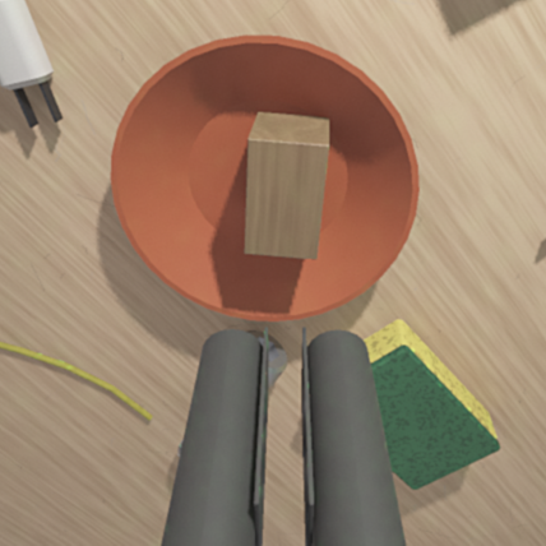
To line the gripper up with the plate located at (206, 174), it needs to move 4.0 centimetres to the left.
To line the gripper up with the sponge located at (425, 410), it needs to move 7.6 centimetres to the right.
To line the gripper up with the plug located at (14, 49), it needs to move 11.6 centimetres to the left.
